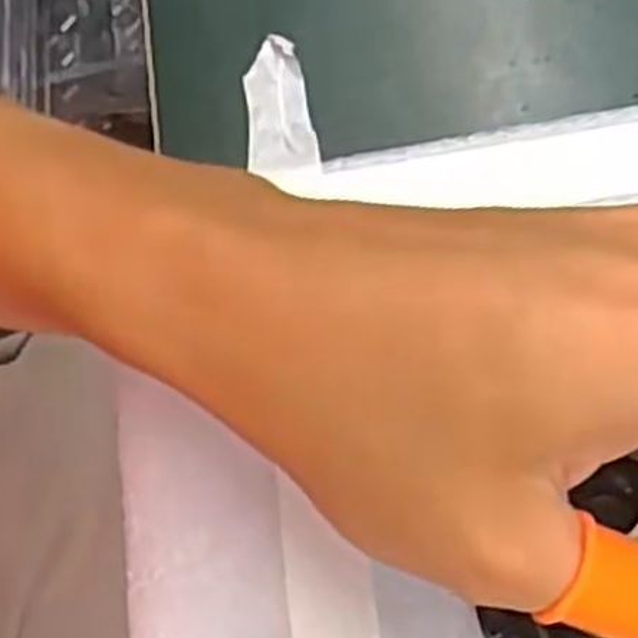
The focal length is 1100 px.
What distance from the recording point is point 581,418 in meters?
0.181

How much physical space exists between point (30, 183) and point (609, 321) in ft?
0.392

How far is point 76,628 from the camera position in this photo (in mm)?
379

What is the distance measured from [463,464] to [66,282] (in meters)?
0.085

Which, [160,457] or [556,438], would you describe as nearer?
[556,438]

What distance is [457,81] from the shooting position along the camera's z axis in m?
0.300

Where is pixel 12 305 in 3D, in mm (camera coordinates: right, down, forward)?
(-63, -3, 235)

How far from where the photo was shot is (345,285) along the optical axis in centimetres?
19.4

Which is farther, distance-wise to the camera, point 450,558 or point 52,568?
point 52,568

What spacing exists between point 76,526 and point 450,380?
219mm

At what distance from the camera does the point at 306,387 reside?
7.51 inches

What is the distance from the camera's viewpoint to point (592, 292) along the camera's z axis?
18.1 cm

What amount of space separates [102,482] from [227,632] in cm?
12.5

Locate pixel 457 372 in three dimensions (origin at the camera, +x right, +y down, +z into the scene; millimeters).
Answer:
(23, 9, 182)

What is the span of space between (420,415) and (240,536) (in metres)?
0.088

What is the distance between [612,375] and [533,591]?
0.043 m

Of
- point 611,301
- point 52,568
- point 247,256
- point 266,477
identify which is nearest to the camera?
point 611,301

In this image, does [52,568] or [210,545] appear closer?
[210,545]

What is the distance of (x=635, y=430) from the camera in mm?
182

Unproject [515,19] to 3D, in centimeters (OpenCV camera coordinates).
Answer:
(5.5, -8.4, 30.0)

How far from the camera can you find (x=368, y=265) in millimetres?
195

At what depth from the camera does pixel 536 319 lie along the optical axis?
0.593ft

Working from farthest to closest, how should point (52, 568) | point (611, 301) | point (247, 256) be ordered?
point (52, 568), point (247, 256), point (611, 301)
